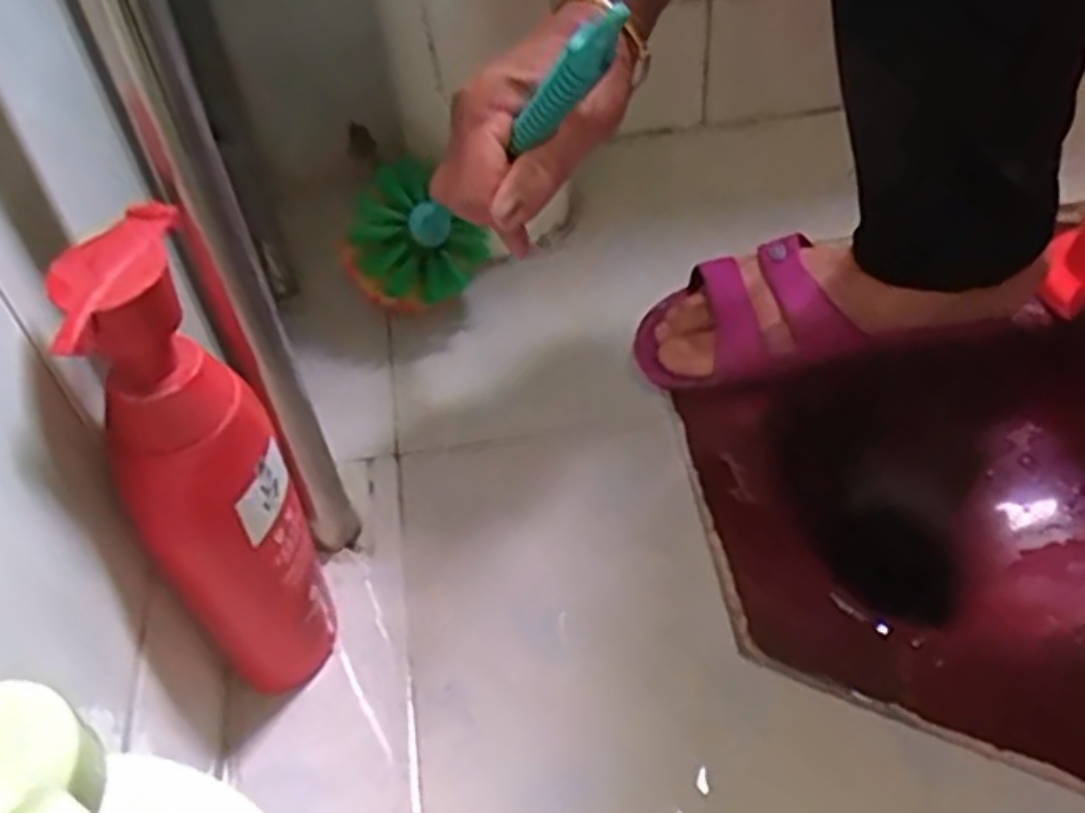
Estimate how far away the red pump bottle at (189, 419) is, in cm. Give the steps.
Endpoints: (93, 235), (298, 685)
Real span ≈ 20.1 cm
Span in the image = sqrt((298 - 93)^2 + (685 - 235)^2) = 494 px
Focal length ≈ 970 px
Distance = focal length * real span / span in the image = 970 * 20.1 / 494 = 39.5 cm
